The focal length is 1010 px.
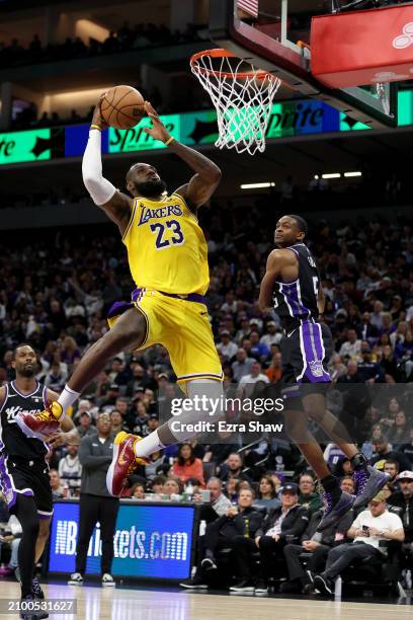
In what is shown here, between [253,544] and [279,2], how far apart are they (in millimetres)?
6624

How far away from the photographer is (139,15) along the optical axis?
32.4 m

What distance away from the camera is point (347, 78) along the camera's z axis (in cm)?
766

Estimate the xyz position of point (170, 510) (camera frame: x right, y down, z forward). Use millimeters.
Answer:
(-442, 2460, 12430)

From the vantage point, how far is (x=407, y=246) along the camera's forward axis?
20672 mm

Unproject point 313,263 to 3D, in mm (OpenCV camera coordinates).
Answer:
(759, -327, 7176)

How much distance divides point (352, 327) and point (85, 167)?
37.8 ft

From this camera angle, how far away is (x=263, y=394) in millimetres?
14500

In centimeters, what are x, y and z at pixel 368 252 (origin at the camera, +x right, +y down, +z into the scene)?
(332, -117, 2064)

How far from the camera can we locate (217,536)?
1209cm

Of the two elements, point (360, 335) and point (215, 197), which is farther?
point (215, 197)

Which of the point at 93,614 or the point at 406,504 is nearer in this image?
the point at 93,614

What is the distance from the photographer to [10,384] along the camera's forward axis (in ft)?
28.8

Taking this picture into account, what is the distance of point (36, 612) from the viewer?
7.79 meters

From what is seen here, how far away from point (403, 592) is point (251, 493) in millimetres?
2098

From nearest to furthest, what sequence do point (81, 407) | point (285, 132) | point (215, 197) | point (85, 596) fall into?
point (85, 596) → point (81, 407) → point (285, 132) → point (215, 197)

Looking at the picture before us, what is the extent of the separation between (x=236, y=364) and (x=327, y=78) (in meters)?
9.53

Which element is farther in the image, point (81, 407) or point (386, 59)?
point (81, 407)

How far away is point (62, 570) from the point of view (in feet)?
42.8

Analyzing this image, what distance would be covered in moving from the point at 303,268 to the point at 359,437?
6215 millimetres

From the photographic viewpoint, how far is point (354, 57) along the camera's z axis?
7566 millimetres

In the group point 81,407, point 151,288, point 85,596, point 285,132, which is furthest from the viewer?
point 285,132

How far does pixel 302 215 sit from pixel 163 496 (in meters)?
13.2
